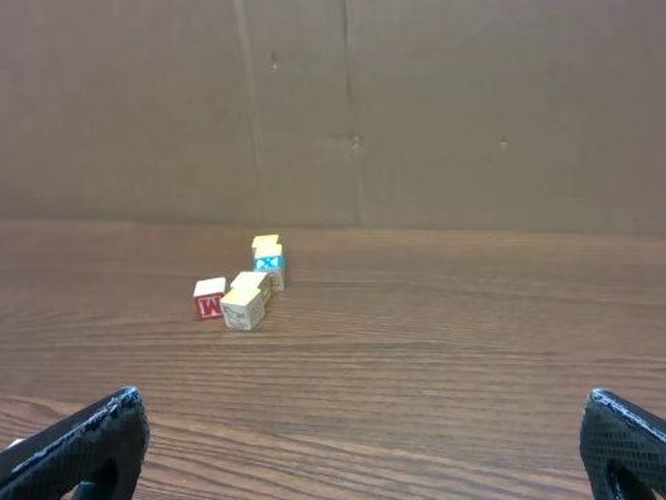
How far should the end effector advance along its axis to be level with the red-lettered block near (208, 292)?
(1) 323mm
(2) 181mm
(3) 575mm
1
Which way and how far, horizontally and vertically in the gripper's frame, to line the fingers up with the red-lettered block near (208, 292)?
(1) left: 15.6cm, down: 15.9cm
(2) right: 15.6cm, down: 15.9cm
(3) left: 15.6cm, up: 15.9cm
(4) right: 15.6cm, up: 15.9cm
1
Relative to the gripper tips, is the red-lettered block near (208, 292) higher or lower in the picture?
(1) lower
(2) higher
2
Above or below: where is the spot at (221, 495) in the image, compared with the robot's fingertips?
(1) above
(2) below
2
